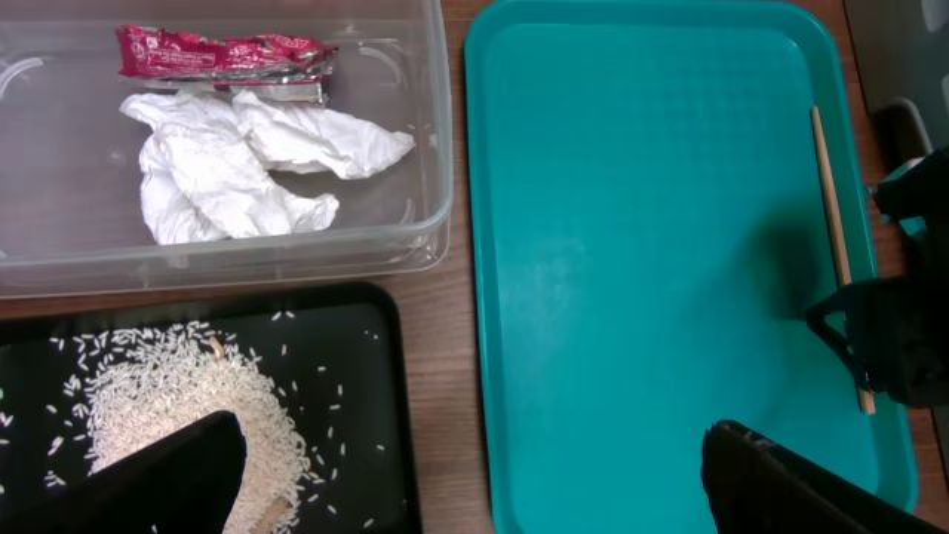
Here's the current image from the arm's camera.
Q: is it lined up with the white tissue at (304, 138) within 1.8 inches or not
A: no
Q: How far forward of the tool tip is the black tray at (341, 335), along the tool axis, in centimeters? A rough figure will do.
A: around 20 centimeters
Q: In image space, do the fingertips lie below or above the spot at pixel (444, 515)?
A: above
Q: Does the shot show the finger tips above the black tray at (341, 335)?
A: no
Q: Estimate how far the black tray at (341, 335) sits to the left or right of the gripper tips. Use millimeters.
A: left: 90 millimeters
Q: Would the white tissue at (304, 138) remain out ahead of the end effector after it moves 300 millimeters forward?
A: no
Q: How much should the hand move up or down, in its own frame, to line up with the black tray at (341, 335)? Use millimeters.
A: down: 111 millimeters
